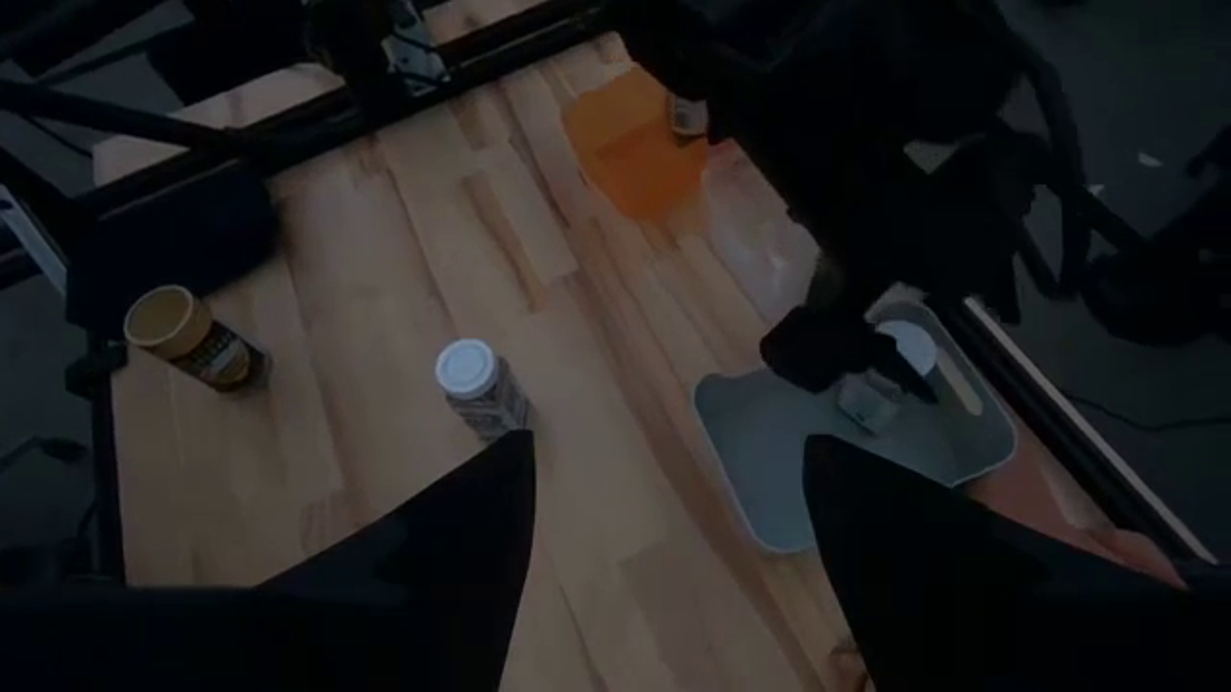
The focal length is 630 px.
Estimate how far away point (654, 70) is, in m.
0.329
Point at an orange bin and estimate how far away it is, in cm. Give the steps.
Pixel: (643, 170)
Edge pixels: (593, 90), (679, 201)
Apparent size = √((679 - 593)² + (201 - 90)²) = 140 px
Physical size ≈ 14.7 cm
Depth = focal length · physical size / apparent size = 630 · 14.7 / 140 = 66.2 cm
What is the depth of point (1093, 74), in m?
1.710
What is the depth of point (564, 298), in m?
0.607
